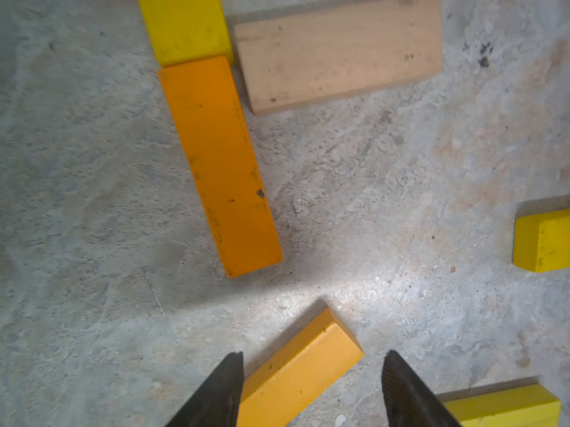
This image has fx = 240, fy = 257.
Input: The orange bar at 198,83 — how much sideways and how much up or down to line up? I need it in cm. Digits only. Positive means left and up.
Output: +4.7, +9.2
Input: wrist cam: the top yellow bar at 186,24 above or below the jaws' center line, how far
I need it in cm. Digits only. Use signs: + is up.
Output: +11.1
Input: How far is the orange bar at 198,83 beyond where the jaws currently end, along the gripper axis? I need it in cm. Digits only.
Output: 4.8
